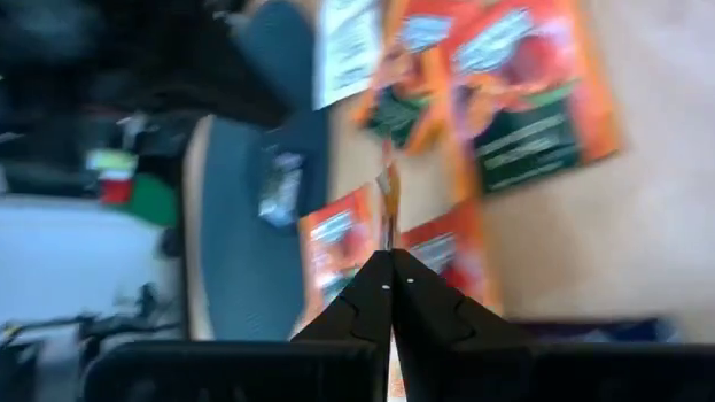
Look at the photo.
Measured from the camera, point <569, 41> is 13 cm away.
From the viewpoint of this photo, point <606, 130> is 11 cm away.
The photo places point <160, 51> at a depth of 16 cm.
Taking point <399, 283> as the reference, point <290, 304> is farther away by 21 cm.
